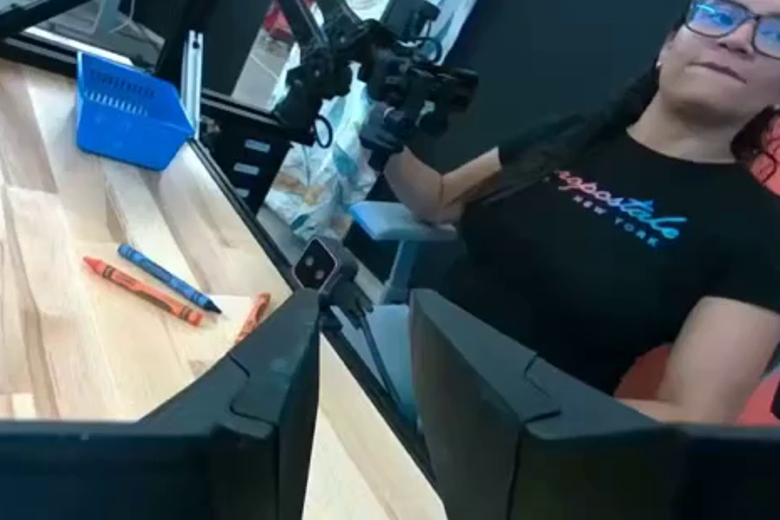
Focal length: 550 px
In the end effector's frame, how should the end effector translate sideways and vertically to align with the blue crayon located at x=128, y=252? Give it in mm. left: 159 mm; down: 109 mm
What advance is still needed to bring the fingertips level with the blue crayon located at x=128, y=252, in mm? roughly 287 mm
